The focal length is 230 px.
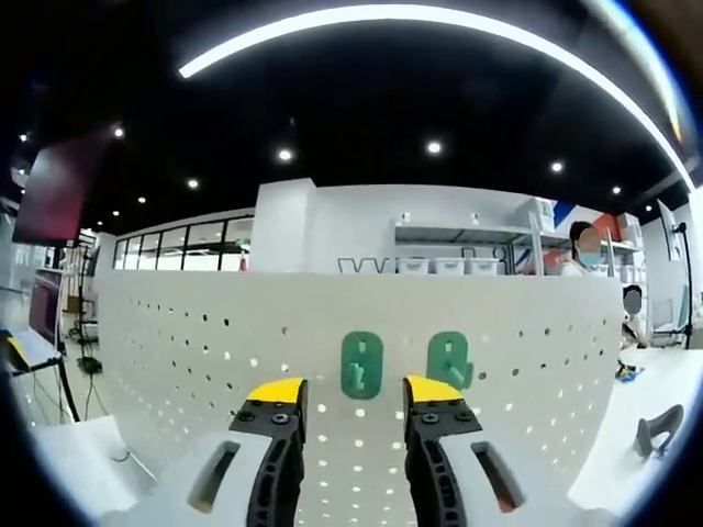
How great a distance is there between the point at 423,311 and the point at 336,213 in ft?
9.03

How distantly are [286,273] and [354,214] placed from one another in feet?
8.78

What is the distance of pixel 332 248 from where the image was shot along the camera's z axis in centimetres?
270.6

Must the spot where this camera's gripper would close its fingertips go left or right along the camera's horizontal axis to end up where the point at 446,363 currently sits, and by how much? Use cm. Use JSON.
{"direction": "right", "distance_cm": 4.4}

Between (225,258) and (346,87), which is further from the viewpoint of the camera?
(225,258)

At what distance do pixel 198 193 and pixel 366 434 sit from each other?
4663mm

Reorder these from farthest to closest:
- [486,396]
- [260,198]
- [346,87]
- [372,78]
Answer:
[260,198] > [346,87] > [372,78] > [486,396]

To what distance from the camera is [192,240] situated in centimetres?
367.7

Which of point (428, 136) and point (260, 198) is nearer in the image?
point (428, 136)

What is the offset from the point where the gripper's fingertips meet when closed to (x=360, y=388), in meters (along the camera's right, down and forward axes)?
(-0.008, 0.017, 0.004)

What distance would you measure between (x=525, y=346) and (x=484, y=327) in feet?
0.12

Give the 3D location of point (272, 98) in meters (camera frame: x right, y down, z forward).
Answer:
(-0.864, -1.824, 1.823)

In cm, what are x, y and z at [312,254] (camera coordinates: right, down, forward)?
(-50.8, -20.9, 273.4)

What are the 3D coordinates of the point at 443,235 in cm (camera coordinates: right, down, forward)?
(89.7, -37.0, 223.7)

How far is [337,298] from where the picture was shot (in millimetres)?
142

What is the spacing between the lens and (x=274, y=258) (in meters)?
2.51

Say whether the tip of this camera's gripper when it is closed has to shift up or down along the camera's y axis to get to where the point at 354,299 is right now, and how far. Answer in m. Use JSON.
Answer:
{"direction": "up", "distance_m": 0.039}

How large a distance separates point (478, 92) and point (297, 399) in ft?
8.25

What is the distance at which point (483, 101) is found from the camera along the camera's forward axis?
1550 millimetres

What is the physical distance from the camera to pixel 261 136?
94.47 inches

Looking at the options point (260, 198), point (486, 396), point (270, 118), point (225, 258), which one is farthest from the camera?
point (225, 258)

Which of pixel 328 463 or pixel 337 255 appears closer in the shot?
pixel 328 463

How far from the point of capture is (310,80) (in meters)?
1.63

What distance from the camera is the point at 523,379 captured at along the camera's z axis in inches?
4.50

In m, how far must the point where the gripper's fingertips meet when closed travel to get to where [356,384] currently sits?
0.02

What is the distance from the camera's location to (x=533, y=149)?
193.4cm

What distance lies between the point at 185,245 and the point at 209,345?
15.942 ft
